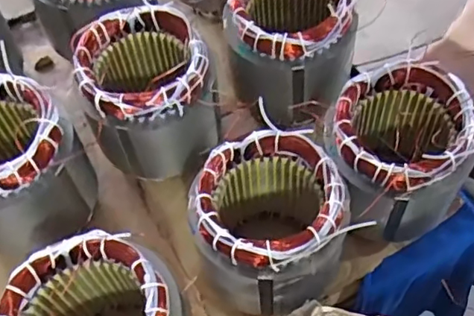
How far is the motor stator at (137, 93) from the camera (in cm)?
62.0
